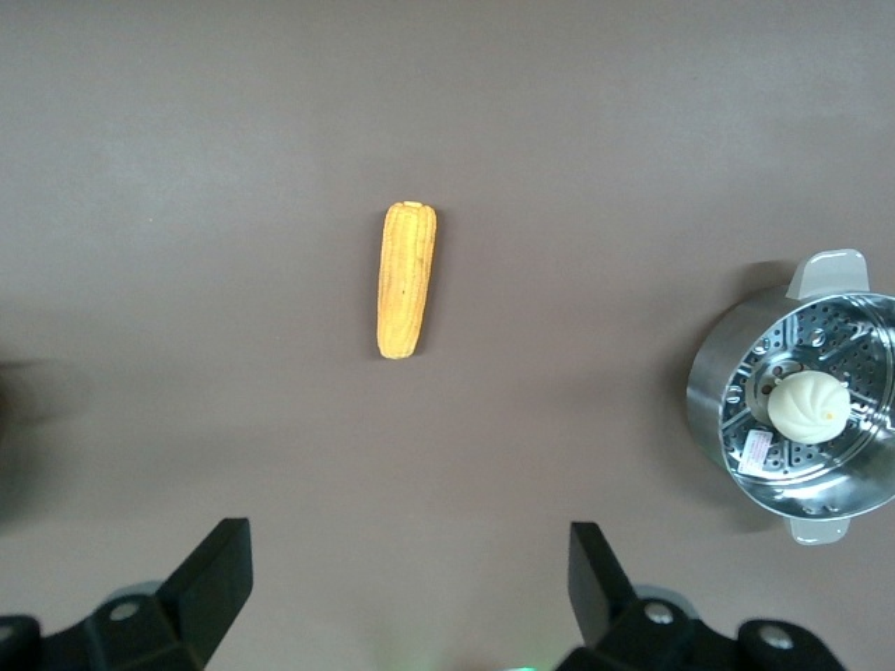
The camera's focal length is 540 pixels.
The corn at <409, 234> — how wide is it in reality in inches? 1.9 inches
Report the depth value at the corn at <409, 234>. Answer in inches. 20.1 inches
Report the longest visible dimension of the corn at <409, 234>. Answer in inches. 6.1 inches
